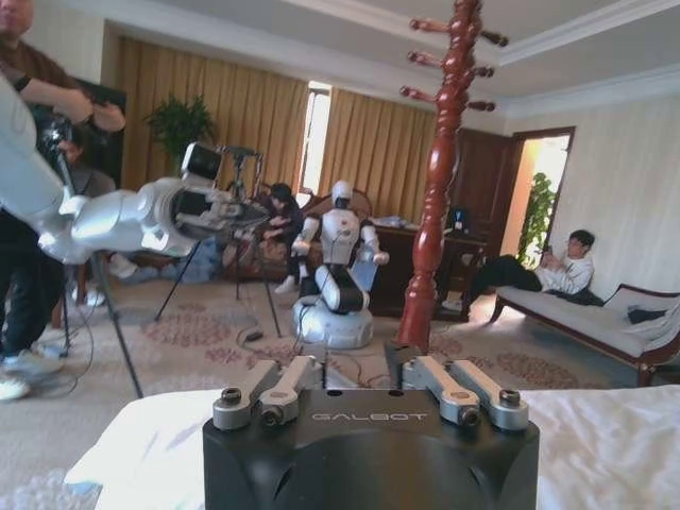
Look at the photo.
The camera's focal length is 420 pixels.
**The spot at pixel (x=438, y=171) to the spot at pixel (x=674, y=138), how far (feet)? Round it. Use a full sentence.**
The spot at pixel (x=674, y=138) lies at a distance from the spot at pixel (x=438, y=171) of about 12 ft.

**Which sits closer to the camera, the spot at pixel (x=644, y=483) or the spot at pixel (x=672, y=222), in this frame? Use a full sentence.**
In the comparison between the spot at pixel (x=644, y=483) and the spot at pixel (x=672, y=222), the closer to the camera is the spot at pixel (x=644, y=483).

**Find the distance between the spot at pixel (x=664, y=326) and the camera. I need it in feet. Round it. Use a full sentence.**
The range from the camera to the spot at pixel (x=664, y=326) is 9 ft.

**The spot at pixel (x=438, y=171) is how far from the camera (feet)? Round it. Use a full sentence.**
The depth at the spot at pixel (x=438, y=171) is 4 ft.

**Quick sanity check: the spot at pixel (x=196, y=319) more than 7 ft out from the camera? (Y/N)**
Y

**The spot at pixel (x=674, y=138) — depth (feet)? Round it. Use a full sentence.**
The spot at pixel (x=674, y=138) sits 11 ft from the camera.

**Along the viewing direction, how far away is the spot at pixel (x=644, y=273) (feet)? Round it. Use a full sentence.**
The spot at pixel (x=644, y=273) has a depth from the camera of 12 ft.

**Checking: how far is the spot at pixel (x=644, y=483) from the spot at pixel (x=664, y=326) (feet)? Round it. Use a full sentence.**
A string stretched from the spot at pixel (x=644, y=483) to the spot at pixel (x=664, y=326) would measure 8 ft.

